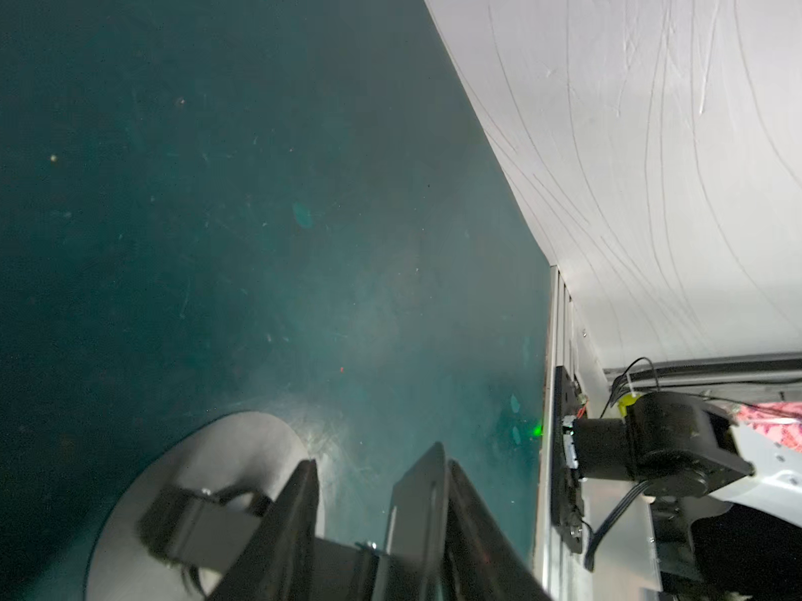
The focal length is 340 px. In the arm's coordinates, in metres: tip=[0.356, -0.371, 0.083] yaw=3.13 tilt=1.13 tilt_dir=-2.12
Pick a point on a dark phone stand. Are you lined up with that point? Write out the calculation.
Dark phone stand: at (222, 536)
Spot straight below the gripper: (255, 471)
Offset right in the image ≈ -0.019 m
Offset up in the image ≈ -0.016 m
Image right, in the arm's axes = (cos(yaw), sin(yaw)) = (cos(3.13), sin(3.13)) = (-1.000, 0.012)
Image up, in the arm's axes = (-sin(yaw), cos(yaw)) = (-0.012, -1.000)
Move = offset right × image right + offset up × image up = -0.019 × (-1.000, 0.012) + (-0.016) × (-0.012, -1.000) = (0.019, 0.016) m
New position = tip + move = (0.356, -0.371) + (0.019, 0.016) = (0.375, -0.355) m
Distance to move = √(0.019² + 0.016²) = 0.025 m
Lined up (within 0.02 m)? 0.025 ≥ 0.02, so no
